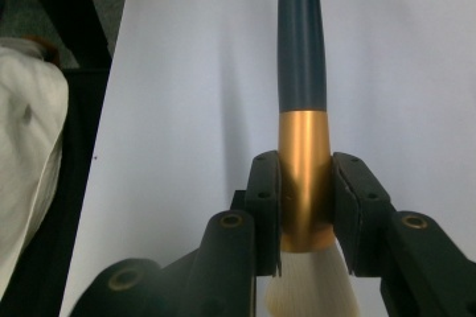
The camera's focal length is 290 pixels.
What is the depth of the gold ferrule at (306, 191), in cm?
8.3
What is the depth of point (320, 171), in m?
0.082
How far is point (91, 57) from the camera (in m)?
0.449
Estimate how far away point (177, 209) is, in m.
0.183
